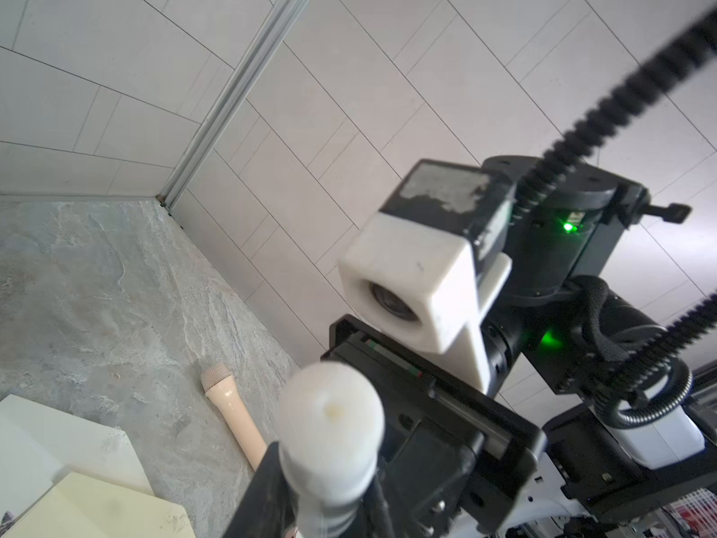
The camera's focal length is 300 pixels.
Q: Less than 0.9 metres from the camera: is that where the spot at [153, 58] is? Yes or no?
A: Yes
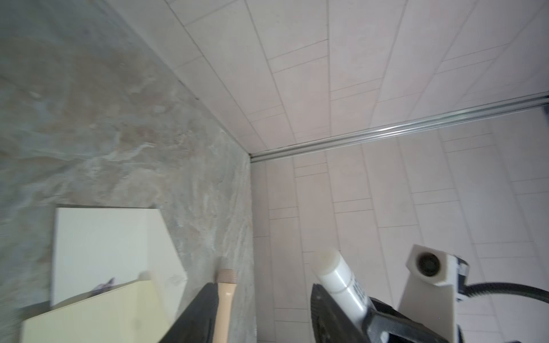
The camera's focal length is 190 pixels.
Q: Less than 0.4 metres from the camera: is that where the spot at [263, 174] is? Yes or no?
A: No
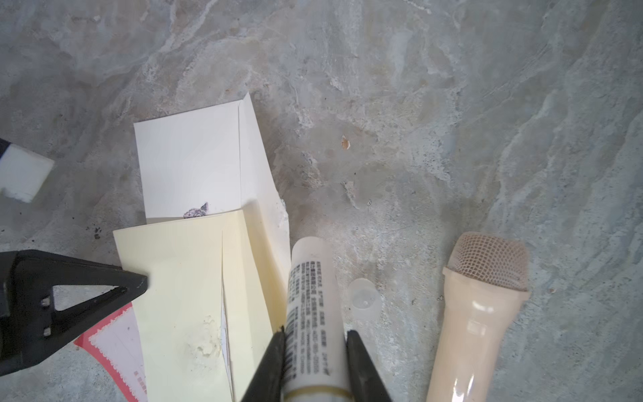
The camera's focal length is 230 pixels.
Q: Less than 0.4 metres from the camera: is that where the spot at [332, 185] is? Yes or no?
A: Yes
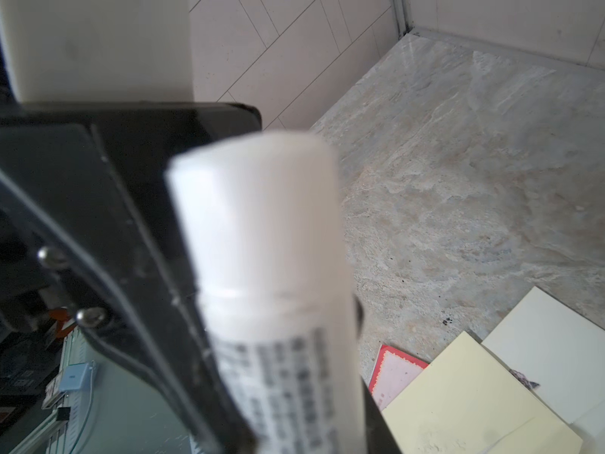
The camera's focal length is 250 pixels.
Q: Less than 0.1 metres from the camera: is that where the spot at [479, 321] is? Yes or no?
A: No
